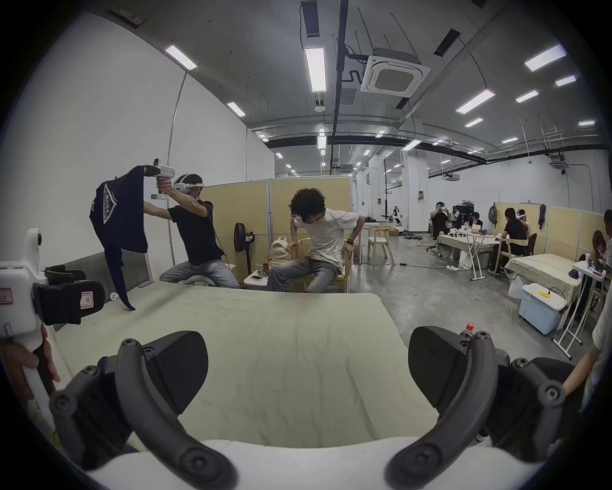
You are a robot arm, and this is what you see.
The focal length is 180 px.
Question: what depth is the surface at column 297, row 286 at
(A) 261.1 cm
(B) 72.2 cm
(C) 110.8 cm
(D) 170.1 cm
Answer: (D) 170.1 cm

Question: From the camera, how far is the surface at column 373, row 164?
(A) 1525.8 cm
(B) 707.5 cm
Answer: (B) 707.5 cm

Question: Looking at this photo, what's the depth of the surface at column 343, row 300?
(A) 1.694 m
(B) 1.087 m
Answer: (B) 1.087 m

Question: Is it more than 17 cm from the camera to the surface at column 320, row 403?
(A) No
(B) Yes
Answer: (B) Yes

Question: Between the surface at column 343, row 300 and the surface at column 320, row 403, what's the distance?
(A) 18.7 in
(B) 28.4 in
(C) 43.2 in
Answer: (B) 28.4 in

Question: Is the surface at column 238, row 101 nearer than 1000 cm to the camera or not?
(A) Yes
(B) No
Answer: (A) Yes

